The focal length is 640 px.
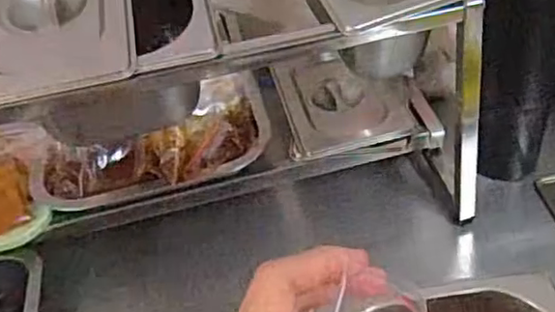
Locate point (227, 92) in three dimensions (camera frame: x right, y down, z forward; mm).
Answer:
(-44, -59, 595)

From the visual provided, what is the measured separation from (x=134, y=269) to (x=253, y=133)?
0.760 ft

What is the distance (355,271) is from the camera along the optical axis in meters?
0.279

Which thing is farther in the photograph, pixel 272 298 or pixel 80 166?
pixel 80 166

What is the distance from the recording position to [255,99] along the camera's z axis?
23.63 inches

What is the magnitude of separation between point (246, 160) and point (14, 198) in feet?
0.660

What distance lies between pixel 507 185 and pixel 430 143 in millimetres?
101

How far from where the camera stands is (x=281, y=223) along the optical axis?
28.15 inches

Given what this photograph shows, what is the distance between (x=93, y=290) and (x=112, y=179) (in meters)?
0.165

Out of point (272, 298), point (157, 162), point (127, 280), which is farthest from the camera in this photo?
point (127, 280)

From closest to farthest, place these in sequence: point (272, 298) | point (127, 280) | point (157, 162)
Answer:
1. point (272, 298)
2. point (157, 162)
3. point (127, 280)

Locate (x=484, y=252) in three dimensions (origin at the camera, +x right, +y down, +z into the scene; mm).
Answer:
(215, 100, 649)

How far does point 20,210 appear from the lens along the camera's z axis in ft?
1.940

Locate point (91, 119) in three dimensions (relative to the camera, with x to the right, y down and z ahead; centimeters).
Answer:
(-16.5, -3.5, 60.7)

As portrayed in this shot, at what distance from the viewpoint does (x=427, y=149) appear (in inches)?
24.00

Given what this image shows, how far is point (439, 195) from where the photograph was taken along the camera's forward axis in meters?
0.600

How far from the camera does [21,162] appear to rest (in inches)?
23.71

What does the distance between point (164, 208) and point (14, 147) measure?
0.462 ft

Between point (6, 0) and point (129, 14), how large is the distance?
0.308ft

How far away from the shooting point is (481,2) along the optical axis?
430mm

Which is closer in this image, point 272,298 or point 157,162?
point 272,298

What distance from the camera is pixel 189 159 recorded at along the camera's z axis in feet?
1.811
